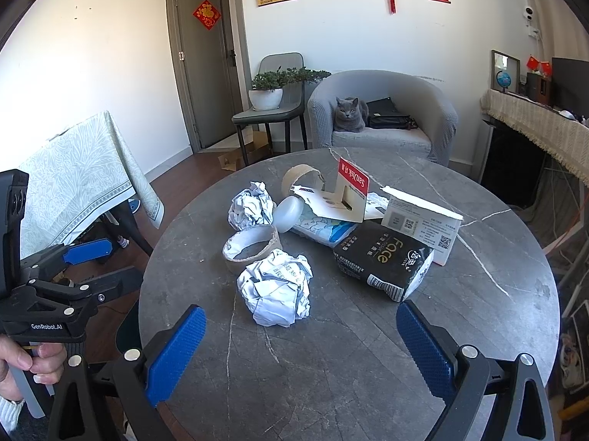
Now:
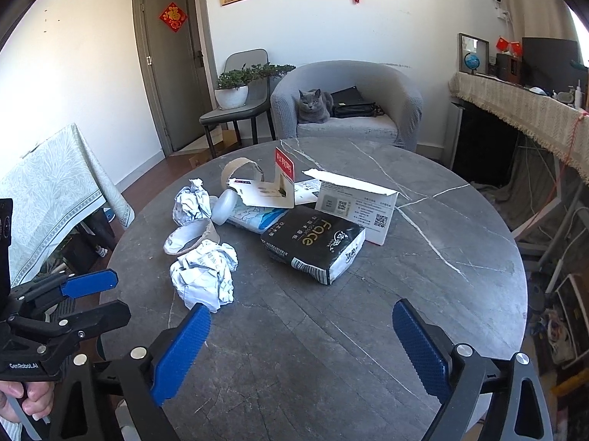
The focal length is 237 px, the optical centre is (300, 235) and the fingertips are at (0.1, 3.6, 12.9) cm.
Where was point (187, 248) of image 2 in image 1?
[252, 256]
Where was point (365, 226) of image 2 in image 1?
[431, 246]
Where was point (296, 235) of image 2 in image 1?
[371, 252]
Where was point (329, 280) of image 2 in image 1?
[402, 298]
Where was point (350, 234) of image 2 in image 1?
[422, 254]
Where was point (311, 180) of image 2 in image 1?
[375, 194]
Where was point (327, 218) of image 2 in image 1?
[398, 236]
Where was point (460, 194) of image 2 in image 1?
[504, 219]
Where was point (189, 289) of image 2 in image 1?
[263, 302]
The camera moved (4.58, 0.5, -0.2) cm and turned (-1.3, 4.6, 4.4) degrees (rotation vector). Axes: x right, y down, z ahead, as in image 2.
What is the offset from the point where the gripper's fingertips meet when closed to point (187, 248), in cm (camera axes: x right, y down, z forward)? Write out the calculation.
Same point in image 1: (252, 256)
Lens distortion: too large to triangulate
Depth by eye ≈ 18.9 cm
Right of the camera ≈ -9.8 cm
Down from the camera ≈ 1.2 cm
Offset = (right, down, depth) - fingertips = (-9.8, 1.2, 18.9) - (0.1, 3.6, 12.9) = (-9.9, -2.4, 6.0) cm
If I closed now, would that point be between the fingertips? no
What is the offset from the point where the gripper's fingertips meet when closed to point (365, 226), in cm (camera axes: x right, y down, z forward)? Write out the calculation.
Same point in image 1: (431, 246)
Lens distortion: too large to triangulate
Depth by eye ≈ 20.6 cm
Right of the camera ≈ 5.8 cm
Down from the camera ≈ -0.9 cm
Offset = (right, down, depth) - fingertips = (5.8, -0.9, 20.6) - (0.1, 3.6, 12.9) = (5.7, -4.5, 7.7) cm
If I closed now, would that point be between the fingertips? no
